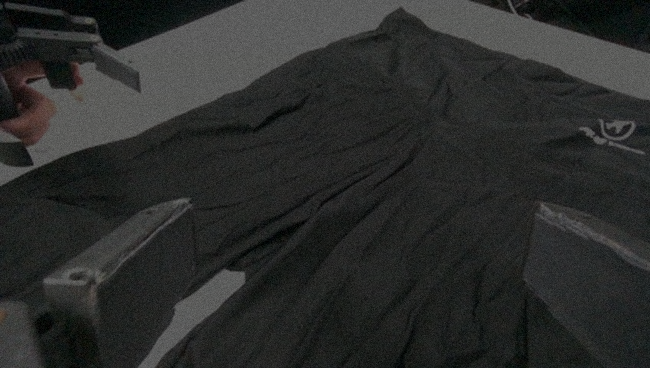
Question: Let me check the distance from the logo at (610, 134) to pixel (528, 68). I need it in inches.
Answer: 3.9 inches.

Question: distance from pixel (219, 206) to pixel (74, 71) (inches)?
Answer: 6.4 inches.

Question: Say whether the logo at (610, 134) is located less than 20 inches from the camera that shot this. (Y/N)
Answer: Y.

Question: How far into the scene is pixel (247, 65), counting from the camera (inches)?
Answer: 15.0 inches.

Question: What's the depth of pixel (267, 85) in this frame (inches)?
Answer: 13.6 inches.

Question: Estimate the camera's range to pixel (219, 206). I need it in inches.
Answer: 9.8 inches.

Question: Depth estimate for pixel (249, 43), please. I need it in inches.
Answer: 16.4 inches.

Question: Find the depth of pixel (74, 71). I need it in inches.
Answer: 10.4 inches.

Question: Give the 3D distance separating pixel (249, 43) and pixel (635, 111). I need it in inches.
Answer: 15.5 inches.

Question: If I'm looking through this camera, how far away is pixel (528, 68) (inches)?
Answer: 12.2 inches.

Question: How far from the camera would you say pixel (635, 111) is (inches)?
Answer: 10.5 inches.

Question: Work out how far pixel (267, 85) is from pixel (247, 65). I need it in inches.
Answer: 2.3 inches.

